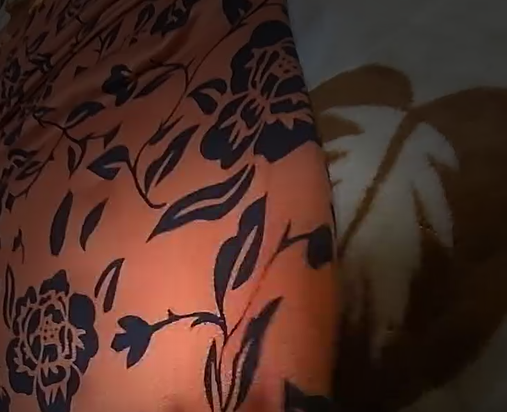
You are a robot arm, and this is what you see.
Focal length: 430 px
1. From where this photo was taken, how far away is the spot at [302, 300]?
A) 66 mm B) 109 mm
B)
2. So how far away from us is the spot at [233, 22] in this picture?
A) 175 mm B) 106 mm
A)
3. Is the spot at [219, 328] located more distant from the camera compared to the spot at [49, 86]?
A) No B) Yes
A)
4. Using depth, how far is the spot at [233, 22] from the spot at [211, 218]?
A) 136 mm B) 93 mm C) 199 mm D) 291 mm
B)
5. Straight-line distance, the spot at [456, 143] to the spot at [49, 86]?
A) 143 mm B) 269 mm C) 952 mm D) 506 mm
B)
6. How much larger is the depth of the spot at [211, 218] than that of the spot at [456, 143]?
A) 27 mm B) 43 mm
A)
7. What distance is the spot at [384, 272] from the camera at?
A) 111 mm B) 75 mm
A)
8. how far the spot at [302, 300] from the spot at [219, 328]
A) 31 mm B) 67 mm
A)
